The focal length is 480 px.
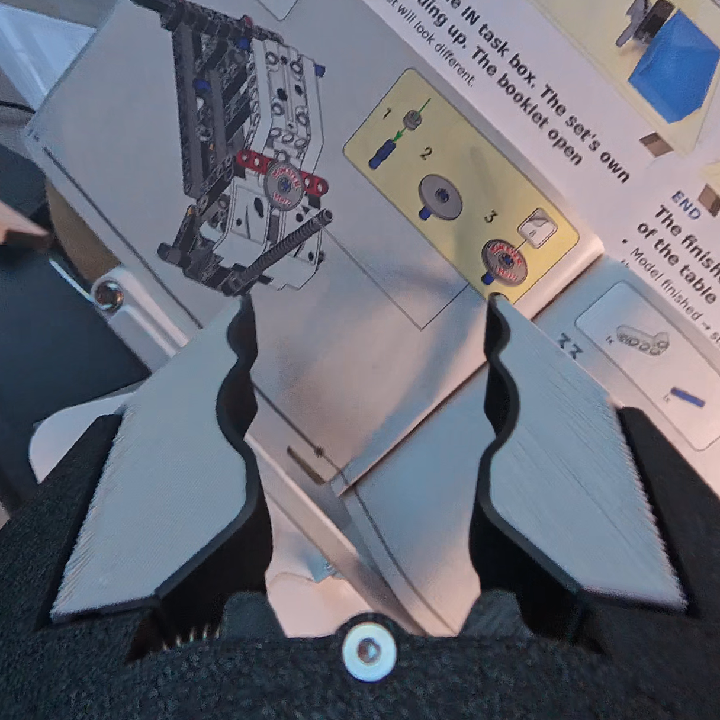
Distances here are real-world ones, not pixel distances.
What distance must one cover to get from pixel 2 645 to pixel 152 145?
168mm

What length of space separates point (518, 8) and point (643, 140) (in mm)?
59

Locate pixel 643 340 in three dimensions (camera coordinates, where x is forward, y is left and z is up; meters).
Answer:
(0.145, -0.089, 0.006)

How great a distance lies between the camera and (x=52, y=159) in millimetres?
190

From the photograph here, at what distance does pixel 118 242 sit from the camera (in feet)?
0.60

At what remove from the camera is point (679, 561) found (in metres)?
0.07

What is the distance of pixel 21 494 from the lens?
27.1 cm

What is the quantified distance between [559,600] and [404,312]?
0.364 feet

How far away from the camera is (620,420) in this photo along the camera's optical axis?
87 mm

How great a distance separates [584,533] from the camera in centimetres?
6.8

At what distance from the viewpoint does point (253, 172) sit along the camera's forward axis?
0.17m

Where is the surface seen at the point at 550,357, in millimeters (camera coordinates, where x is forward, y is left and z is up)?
(105, -43, 1)

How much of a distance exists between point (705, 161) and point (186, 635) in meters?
0.18

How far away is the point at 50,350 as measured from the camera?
1.072ft

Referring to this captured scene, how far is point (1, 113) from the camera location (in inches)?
16.44

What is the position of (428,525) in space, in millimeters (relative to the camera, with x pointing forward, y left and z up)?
(166, -25, -57)

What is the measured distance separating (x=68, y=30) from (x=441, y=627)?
1264mm
